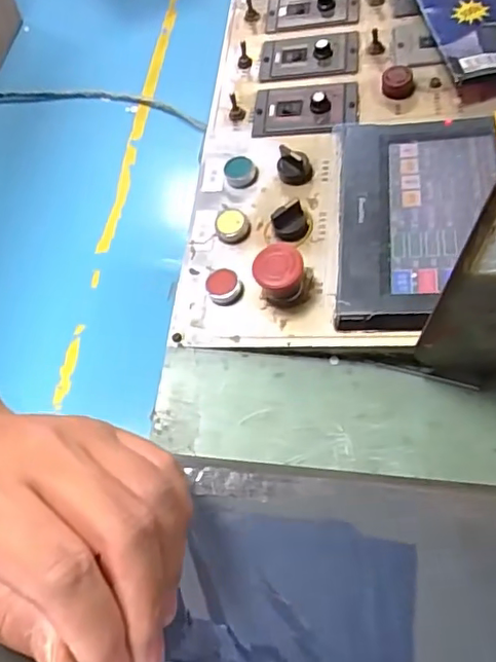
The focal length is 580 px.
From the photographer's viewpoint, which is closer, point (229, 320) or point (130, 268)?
point (229, 320)

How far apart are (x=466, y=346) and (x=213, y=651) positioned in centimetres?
25.3

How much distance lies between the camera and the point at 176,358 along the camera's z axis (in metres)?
0.464

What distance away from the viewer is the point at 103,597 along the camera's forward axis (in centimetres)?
19.1

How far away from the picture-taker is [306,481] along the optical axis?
0.274 metres

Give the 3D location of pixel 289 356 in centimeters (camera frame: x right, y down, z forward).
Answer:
(3.2, 1.9, 45.6)

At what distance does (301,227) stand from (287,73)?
194 mm

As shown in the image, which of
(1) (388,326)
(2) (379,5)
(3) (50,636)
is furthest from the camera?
(2) (379,5)

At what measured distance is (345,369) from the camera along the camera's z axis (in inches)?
17.67

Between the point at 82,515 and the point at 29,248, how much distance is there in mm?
1592

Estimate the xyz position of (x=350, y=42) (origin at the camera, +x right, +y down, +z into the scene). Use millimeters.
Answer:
(103, -291, 564)

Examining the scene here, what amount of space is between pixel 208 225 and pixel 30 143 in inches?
57.80

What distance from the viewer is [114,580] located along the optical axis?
0.198 meters

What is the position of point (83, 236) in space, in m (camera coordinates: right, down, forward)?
(-0.464, -0.268, 1.657)

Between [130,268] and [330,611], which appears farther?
[130,268]

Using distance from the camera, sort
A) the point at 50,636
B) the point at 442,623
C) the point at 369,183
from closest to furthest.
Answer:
the point at 50,636
the point at 442,623
the point at 369,183

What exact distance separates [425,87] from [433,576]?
433mm

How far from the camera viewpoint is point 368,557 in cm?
25.8

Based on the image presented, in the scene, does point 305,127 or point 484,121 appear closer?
point 484,121

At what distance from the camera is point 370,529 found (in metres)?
0.262

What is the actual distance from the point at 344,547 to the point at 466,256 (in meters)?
0.157

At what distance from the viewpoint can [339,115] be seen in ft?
1.736

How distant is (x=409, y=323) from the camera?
0.422m
